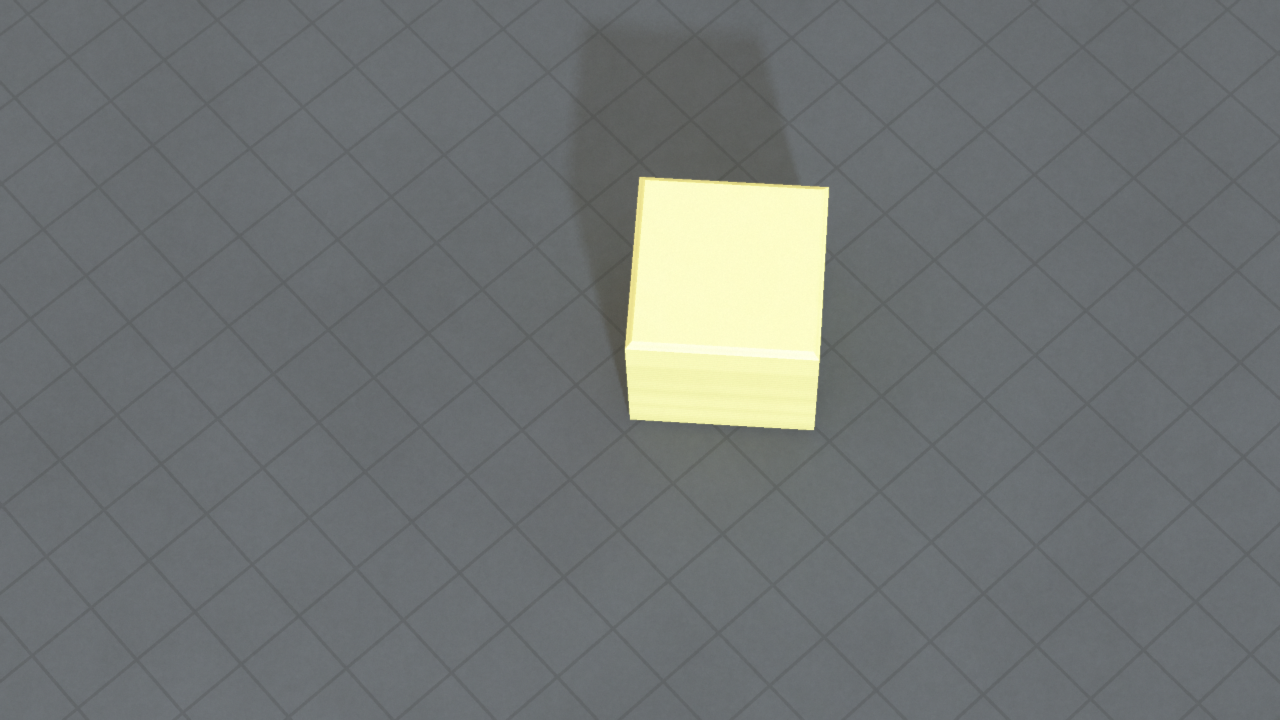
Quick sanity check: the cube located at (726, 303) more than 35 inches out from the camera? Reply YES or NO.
NO

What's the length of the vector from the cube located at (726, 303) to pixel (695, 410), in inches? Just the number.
0.9

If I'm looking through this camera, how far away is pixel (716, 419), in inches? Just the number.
16.8

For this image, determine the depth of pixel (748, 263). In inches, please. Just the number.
16.1

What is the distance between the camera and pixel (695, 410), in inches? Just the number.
16.7

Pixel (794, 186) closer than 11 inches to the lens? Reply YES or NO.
NO

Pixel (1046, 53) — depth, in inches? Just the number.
17.8

